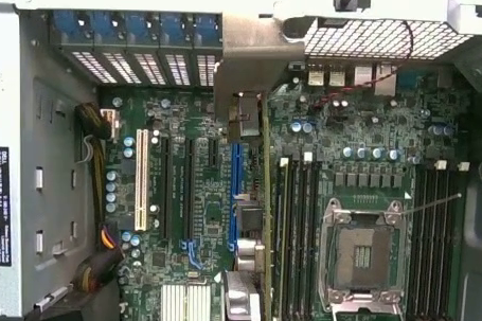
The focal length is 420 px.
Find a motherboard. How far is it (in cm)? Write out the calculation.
Pixel: (367, 165)
Edge pixels: (117, 226), (460, 232)
Size in pixels = sqrt((460 - 117)^2 + (232 - 226)^2) = 343 px
True size ≈ 30.8 cm
Depth = focal length * true size / size in pixels = 420 * 30.8 / 343 = 37.7 cm
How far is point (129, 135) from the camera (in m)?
0.36
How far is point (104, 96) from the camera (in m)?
0.36
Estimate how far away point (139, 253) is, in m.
0.37
